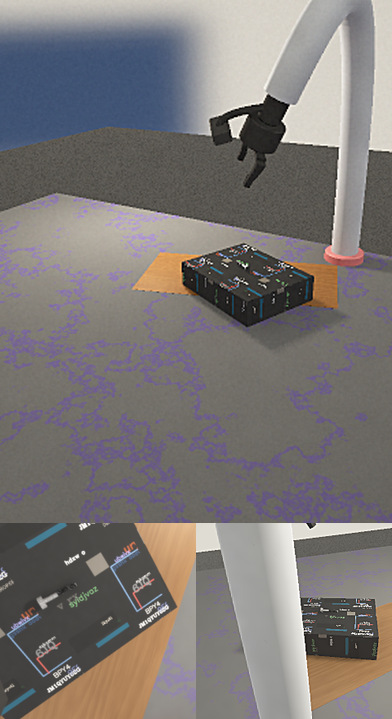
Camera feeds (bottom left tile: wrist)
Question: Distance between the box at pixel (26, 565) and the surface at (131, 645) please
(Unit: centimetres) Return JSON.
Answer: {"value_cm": 17.3}

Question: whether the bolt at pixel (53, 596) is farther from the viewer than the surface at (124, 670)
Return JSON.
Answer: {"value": false}

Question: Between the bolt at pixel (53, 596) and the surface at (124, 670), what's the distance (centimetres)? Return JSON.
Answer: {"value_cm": 16.1}

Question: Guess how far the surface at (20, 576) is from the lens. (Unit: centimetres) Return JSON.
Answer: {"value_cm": 26.1}

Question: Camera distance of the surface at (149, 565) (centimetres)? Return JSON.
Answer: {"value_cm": 28.5}

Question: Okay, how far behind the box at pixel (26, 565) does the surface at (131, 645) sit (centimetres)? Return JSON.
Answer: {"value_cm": 10.4}

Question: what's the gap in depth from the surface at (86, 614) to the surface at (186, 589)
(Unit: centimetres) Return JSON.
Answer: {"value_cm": 7.9}

